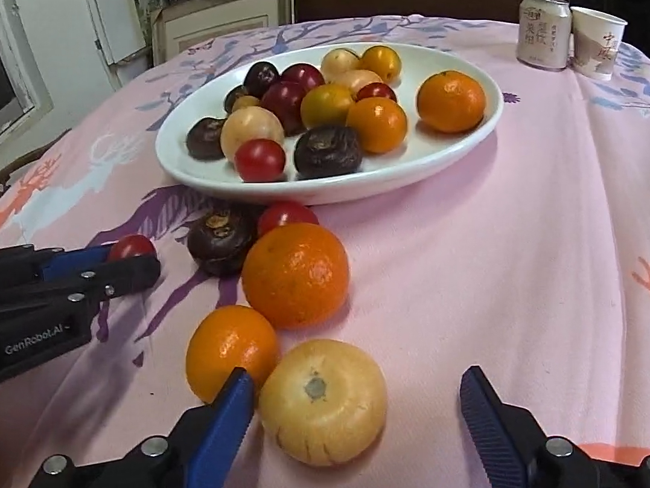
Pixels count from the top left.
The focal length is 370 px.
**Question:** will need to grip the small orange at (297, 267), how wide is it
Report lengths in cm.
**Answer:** Around 4.3 centimeters.

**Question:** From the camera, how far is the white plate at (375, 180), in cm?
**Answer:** Around 17.0 centimeters.

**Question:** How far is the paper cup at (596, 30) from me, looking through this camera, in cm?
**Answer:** Around 28.8 centimeters.

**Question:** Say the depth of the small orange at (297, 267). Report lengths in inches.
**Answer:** Around 5.4 inches.

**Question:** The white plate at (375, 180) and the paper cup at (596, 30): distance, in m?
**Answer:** Around 0.373 meters.

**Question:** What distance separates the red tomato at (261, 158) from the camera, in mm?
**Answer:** Around 198 millimeters.

